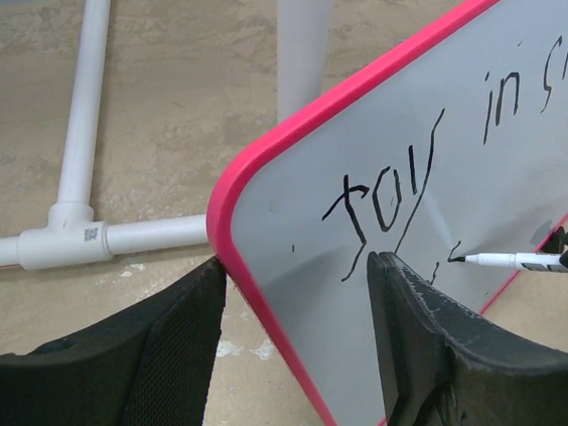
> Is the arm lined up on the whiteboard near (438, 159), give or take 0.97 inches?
nope
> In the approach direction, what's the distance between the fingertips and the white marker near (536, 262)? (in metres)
about 0.051 metres
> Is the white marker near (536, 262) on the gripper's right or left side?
right
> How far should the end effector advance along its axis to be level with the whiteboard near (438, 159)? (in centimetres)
about 5.0 centimetres
